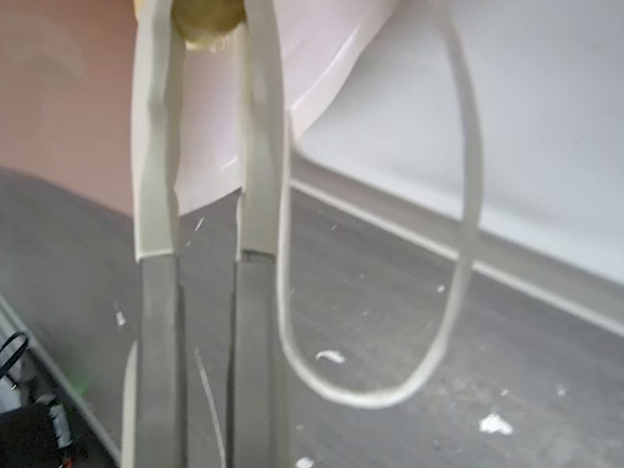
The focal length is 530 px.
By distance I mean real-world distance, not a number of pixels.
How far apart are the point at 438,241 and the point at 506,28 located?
0.071m

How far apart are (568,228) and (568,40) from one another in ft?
0.178

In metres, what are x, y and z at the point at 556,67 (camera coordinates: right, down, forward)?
(0.073, -0.048, 0.186)

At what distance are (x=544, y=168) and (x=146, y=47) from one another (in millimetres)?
141

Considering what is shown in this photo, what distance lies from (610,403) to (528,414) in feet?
0.085

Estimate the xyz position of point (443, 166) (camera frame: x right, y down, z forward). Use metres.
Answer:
(0.046, -0.023, 0.213)

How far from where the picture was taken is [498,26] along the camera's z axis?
0.195 m

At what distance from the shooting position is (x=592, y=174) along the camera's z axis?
0.600 ft

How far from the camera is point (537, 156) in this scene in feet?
0.630

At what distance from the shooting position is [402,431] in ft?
0.782

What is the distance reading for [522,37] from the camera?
191 mm

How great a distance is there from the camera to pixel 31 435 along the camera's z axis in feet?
1.397

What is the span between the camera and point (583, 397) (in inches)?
7.62

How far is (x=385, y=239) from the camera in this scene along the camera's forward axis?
236mm

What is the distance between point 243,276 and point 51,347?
48.0 cm

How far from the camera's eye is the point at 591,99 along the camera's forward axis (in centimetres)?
18.1

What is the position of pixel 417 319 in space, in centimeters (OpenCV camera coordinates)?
(4.0, 3.3, 23.0)
